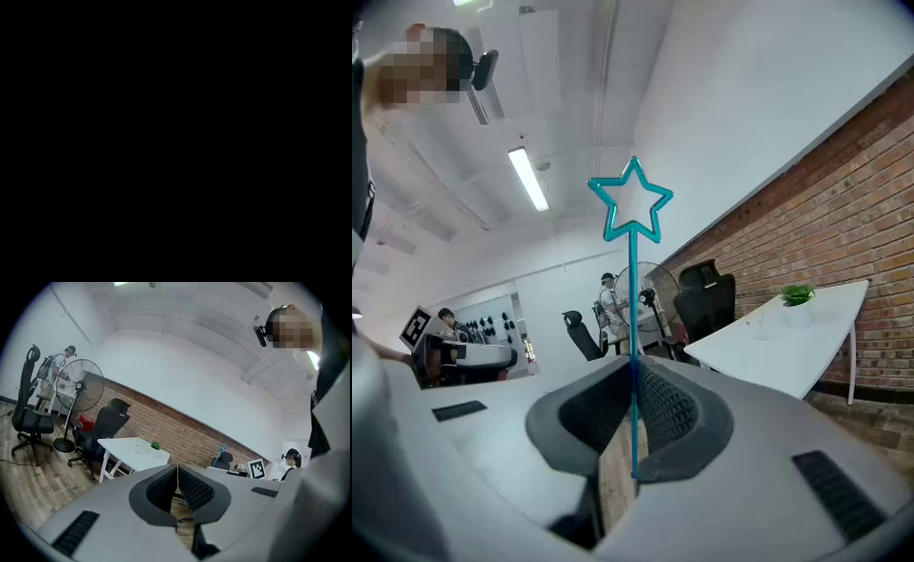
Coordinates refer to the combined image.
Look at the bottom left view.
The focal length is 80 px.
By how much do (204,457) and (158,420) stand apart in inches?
40.70

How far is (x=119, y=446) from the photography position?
667 mm

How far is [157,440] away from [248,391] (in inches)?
82.69

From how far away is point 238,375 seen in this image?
4.630 feet

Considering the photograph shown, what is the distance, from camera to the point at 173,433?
53.54 inches

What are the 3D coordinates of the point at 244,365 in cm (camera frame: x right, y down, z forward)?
(162.2, -133.8, 137.0)

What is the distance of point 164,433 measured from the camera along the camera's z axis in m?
1.352

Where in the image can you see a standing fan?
(79,386)

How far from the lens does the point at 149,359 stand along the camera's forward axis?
1354 millimetres

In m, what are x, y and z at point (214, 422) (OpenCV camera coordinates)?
(0.633, -0.007, 1.271)

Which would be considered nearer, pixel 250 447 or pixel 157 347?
pixel 250 447

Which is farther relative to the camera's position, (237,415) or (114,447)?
(237,415)

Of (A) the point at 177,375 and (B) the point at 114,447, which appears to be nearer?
(B) the point at 114,447

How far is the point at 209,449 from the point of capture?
4.468ft

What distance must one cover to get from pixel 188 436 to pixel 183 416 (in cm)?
34.7

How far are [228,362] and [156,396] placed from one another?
1.770 metres

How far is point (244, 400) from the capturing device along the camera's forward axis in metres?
1.349

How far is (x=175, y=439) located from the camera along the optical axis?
1.351 m
